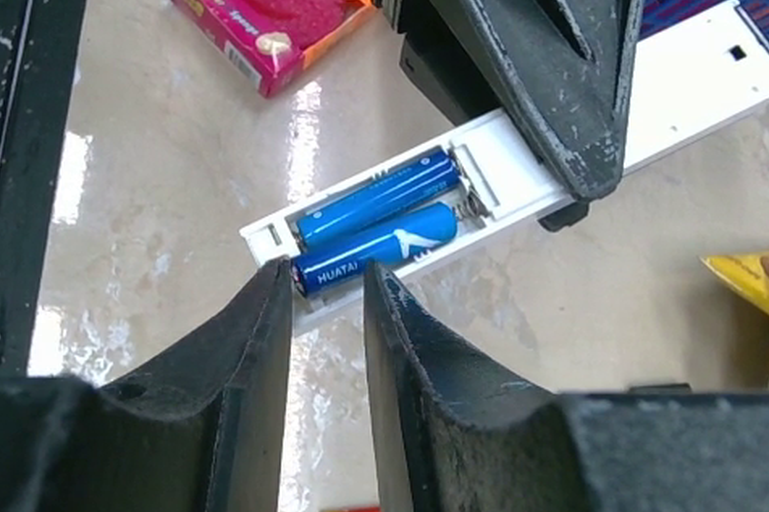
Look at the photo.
<question>Robot, how far forward along the gripper's pointing direction is the seated blue battery seen at <433, 175> from your fingertips? In millimeters, please.</question>
<answer>26 millimetres</answer>
<question>Would the gripper have to move left or right to meet the seated blue battery seen at <433, 175>?</question>
<answer>right</answer>
